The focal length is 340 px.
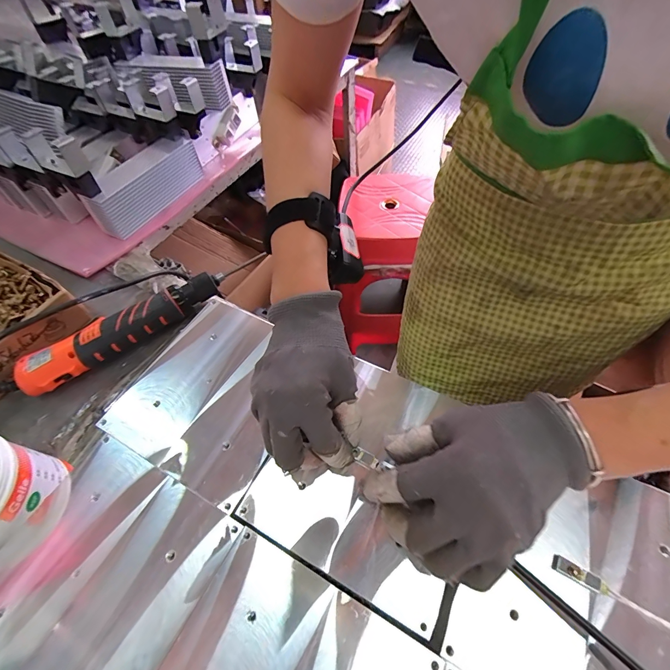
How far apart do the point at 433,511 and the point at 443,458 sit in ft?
0.10

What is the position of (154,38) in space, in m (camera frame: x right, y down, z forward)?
(-0.373, -0.614, 0.712)

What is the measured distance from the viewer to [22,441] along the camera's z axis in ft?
1.17

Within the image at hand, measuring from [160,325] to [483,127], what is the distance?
0.38 metres

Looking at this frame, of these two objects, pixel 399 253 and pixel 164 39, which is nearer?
pixel 164 39

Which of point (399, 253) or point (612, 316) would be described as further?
point (399, 253)

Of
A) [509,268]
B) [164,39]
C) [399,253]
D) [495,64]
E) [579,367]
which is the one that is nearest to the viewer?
[495,64]

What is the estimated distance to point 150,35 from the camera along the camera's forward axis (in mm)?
688

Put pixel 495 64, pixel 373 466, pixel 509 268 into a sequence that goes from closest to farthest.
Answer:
pixel 495 64 → pixel 373 466 → pixel 509 268

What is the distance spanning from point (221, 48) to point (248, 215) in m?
0.59

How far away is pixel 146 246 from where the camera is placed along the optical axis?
1.795ft

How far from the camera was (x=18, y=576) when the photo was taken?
0.25 metres

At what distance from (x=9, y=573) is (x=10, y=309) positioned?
1.002 ft

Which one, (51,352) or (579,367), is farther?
(579,367)

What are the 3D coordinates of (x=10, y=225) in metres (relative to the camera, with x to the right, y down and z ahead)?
(-0.544, -0.183, 0.576)

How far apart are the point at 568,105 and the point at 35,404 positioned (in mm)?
538

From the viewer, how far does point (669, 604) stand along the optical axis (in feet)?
0.70

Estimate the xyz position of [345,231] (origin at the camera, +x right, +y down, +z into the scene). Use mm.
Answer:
(10, -102, 339)

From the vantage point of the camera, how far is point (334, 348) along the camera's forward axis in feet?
0.81

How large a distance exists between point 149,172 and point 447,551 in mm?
590

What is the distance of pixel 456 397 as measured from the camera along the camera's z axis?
59.3cm

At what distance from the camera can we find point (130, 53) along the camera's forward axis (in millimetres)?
602

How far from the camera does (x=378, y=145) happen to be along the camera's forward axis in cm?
127.5
